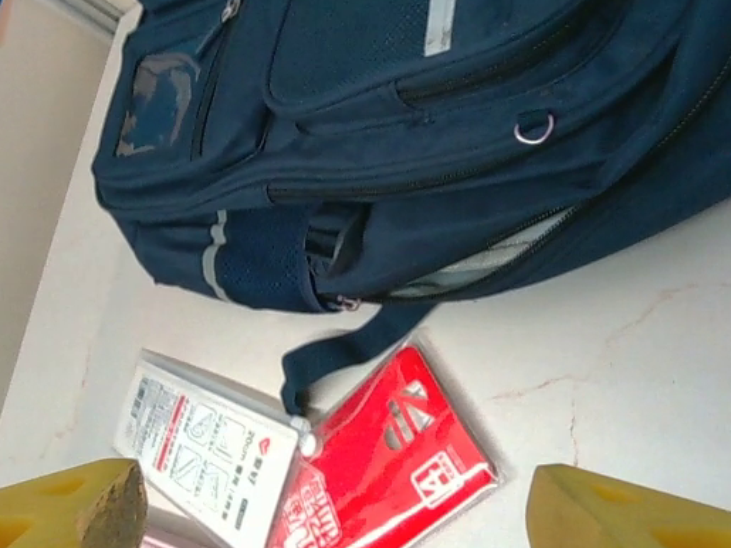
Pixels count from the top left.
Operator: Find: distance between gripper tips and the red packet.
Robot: 18.0 cm
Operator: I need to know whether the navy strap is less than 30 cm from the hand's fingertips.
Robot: yes
